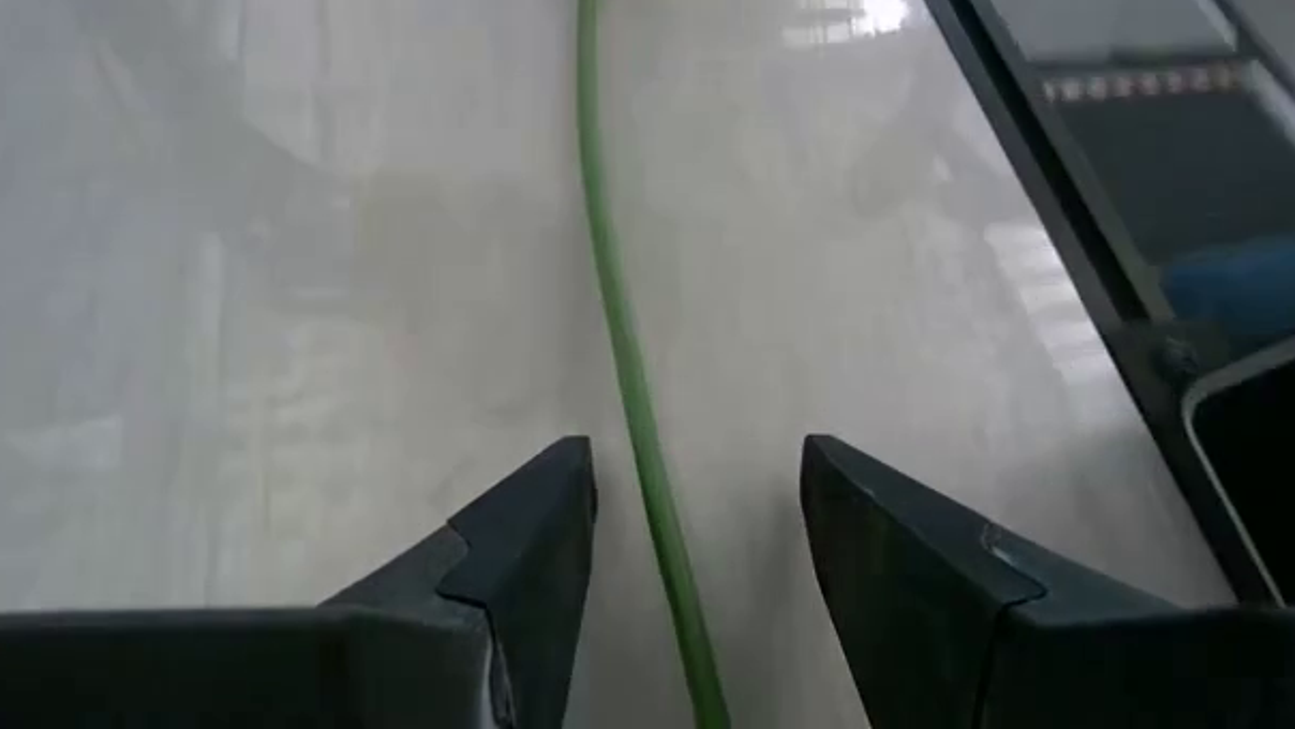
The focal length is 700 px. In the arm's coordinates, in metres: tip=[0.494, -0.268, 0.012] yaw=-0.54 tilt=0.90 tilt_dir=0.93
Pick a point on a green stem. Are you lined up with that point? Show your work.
Green stem: pixel (659, 504)
Going straight down, the gripper lands at: (686, 486)
Offset right in the image ≈ -0.005 m
Offset up in the image ≈ -0.004 m
Image right, in the arm's axes = (cos(yaw), sin(yaw)) = (cos(-0.54), sin(-0.54)) = (0.858, -0.514)
Image up, in the arm's axes = (-sin(yaw), cos(yaw)) = (0.514, 0.858)
Move = offset right × image right + offset up × image up = -0.005 × (0.858, -0.514) + (-0.004) × (0.514, 0.858) = (-0.006, -0.001) m
Goal = tip + move = (0.494, -0.268) + (-0.006, -0.001) = (0.488, -0.269) m
Distance to move = √((-0.006)² + (-0.001)²) = 0.006 m
Lined up (within 0.02 m)? 0.006 < 0.02, so yes
